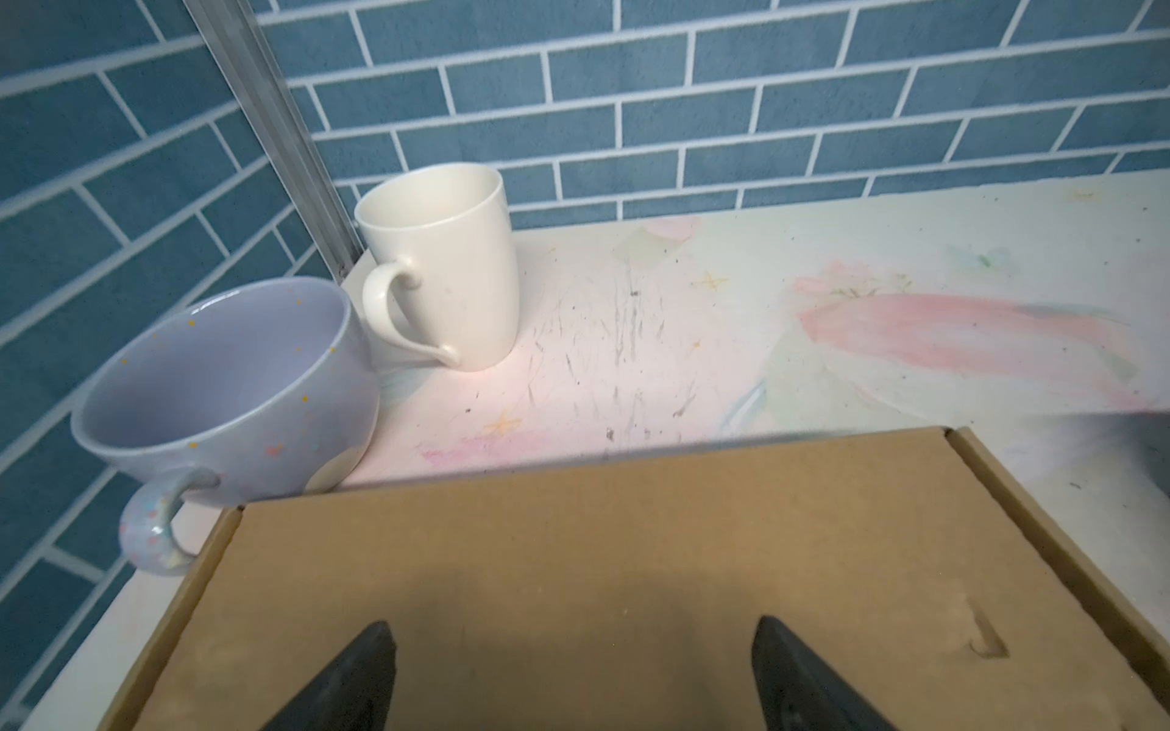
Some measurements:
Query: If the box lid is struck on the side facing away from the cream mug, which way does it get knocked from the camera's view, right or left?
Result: left
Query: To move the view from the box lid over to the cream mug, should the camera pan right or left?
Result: left
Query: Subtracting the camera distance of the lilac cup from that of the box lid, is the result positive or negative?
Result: negative
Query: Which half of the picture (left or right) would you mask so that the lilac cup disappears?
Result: left
